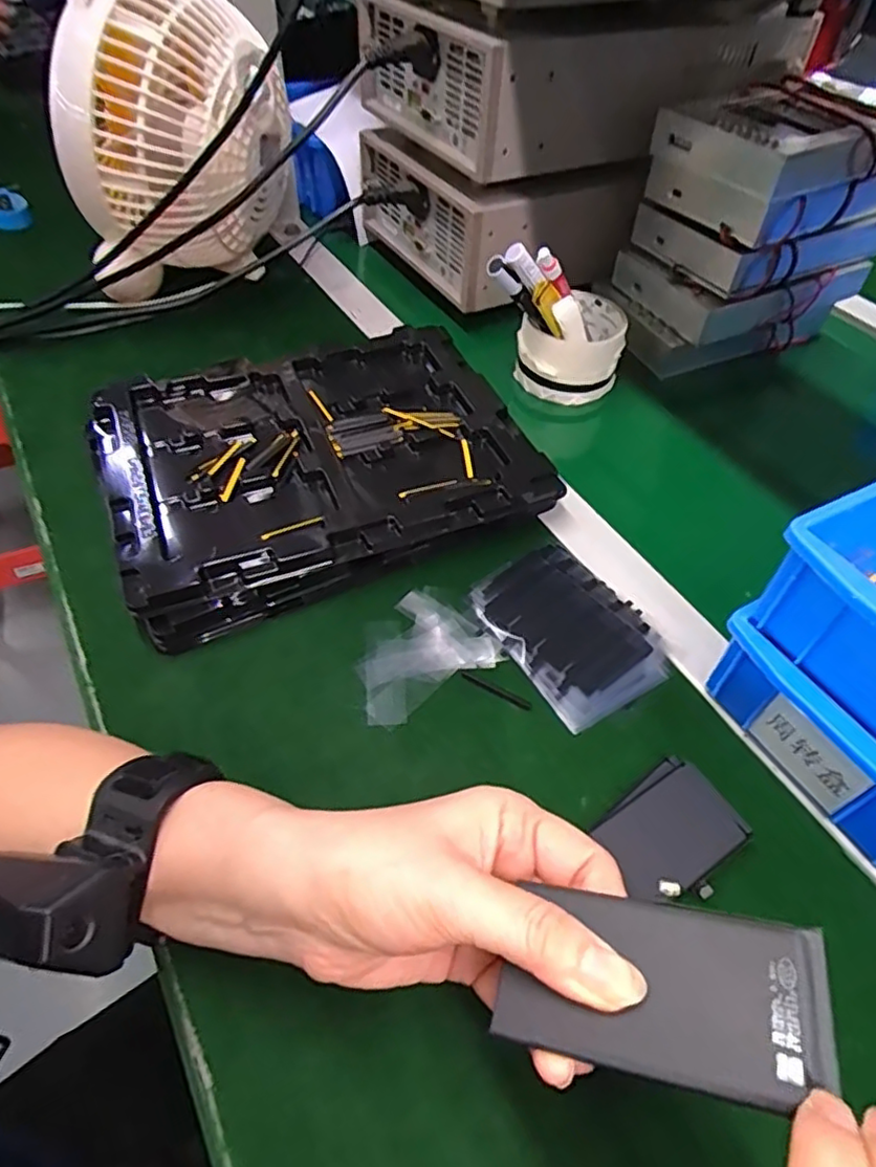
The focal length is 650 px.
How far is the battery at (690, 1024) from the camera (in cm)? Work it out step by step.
Edges: (500, 972), (834, 1031)
Actual span ≈ 9.5 cm
Span in the image = √((834 − 500)² + (1031 − 972)²) = 339 px
Distance from the camera = focal length × actual span / span in the image = 650 × 9.5 / 339 = 18.2 cm
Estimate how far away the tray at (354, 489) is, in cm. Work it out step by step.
Edges: (129, 612), (541, 453)
Actual span ≈ 30.0 cm
Span in the image = √((541 − 129)² + (612 − 453)²) = 442 px
Distance from the camera = focal length × actual span / span in the image = 650 × 30.0 / 442 = 44.1 cm
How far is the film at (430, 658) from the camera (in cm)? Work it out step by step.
Edges: (366, 721), (497, 639)
Actual span ≈ 8.9 cm
Span in the image = √((497 − 366)² + (721 − 639)²) = 155 px
Distance from the camera = focal length × actual span / span in the image = 650 × 8.9 / 155 = 37.3 cm
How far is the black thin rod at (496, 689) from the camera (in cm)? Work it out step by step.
Edges: (461, 673), (531, 709)
Actual span ≈ 4.4 cm
Span in the image = √((531 − 461)² + (709 − 673)²) = 79 px
Distance from the camera = focal length × actual span / span in the image = 650 × 4.4 / 79 = 36.2 cm
